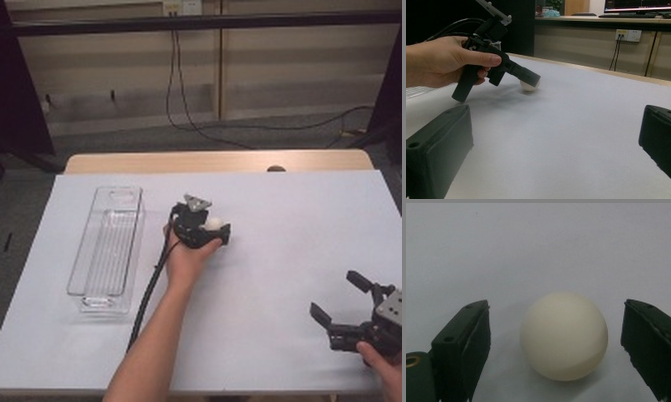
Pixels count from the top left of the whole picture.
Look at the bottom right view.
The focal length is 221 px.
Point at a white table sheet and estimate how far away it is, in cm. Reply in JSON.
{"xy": [573, 241], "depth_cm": 17.3}
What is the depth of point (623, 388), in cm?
11.0
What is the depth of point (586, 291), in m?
0.144
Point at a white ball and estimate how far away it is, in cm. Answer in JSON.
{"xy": [563, 334], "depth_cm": 8.7}
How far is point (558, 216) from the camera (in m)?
0.190
